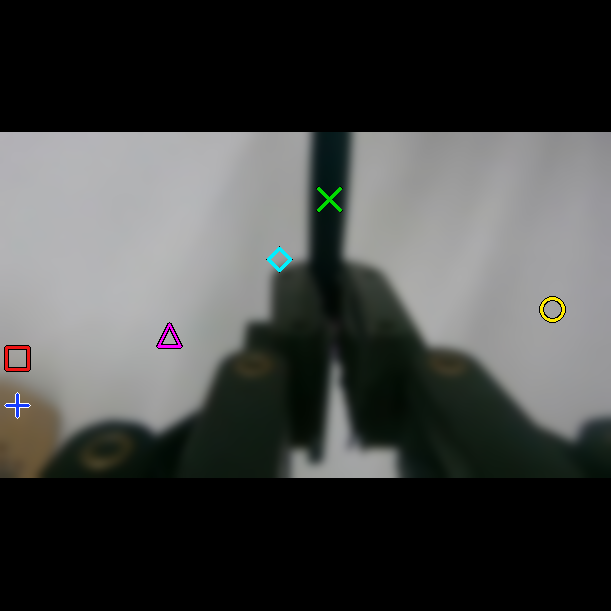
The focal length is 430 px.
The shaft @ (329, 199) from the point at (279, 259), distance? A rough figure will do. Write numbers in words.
six inches
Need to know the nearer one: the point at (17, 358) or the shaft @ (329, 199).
the shaft @ (329, 199)
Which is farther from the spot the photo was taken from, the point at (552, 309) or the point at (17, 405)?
the point at (552, 309)
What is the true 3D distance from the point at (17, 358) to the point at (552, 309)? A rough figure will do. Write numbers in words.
eleven inches
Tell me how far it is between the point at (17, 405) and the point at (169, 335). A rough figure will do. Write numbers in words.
three inches
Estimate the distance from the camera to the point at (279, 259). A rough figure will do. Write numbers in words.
nine inches
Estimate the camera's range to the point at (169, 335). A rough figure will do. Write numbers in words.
nine inches
